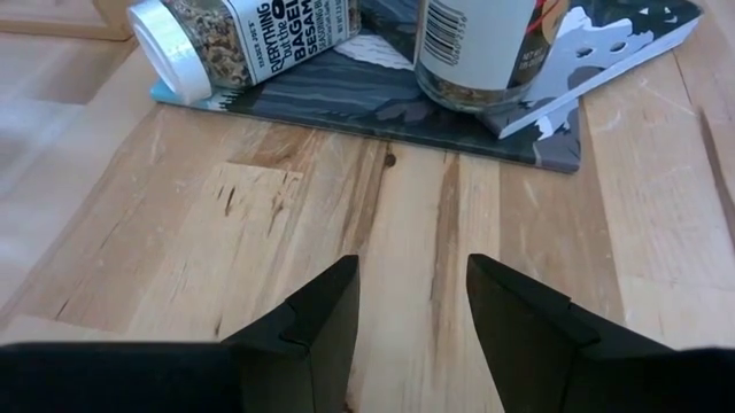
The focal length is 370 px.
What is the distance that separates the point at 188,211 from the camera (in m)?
0.160

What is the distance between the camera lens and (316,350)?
63 mm

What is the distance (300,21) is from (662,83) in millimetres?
192

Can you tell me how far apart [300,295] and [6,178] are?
0.186 m

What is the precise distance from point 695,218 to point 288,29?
19.9cm

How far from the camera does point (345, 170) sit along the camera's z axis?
0.560 ft

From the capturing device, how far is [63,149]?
0.183 meters

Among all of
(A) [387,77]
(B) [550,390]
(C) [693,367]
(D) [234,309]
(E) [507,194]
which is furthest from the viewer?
(A) [387,77]

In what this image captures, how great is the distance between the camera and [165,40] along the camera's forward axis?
15.3 cm

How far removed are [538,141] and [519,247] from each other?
0.173 ft

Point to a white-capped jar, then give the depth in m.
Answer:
(230, 33), 0.164 m

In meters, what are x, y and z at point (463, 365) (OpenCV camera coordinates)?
(0.031, 0.052, 0.124)

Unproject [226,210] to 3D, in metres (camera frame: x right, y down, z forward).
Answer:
(-0.062, 0.000, 0.160)

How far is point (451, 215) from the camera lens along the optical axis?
0.511 feet

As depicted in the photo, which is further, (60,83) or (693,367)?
(60,83)

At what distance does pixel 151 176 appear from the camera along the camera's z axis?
172 mm

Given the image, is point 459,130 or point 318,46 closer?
point 459,130

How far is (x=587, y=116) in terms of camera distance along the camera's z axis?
0.184 meters
